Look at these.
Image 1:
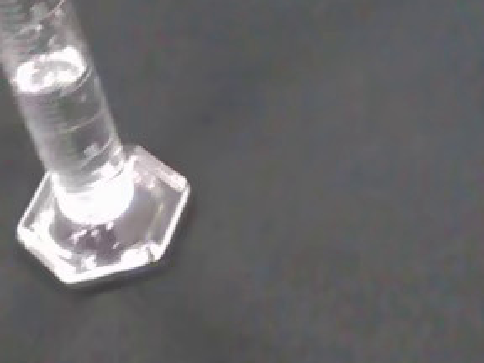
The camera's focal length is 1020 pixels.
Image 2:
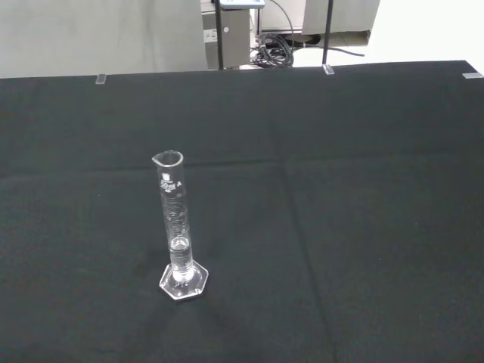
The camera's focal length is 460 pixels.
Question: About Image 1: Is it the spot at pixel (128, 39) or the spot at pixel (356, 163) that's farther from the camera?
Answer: The spot at pixel (128, 39)

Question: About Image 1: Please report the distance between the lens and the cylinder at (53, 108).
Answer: 316 millimeters

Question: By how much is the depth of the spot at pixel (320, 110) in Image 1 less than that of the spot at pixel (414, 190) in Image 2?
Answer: 335 millimeters

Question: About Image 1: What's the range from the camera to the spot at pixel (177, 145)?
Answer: 390 millimeters

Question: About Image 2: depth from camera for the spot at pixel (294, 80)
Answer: 1005 millimeters

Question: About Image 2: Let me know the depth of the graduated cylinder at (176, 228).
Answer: 517 millimeters

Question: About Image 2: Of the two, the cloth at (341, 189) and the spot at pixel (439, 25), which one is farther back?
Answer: The spot at pixel (439, 25)

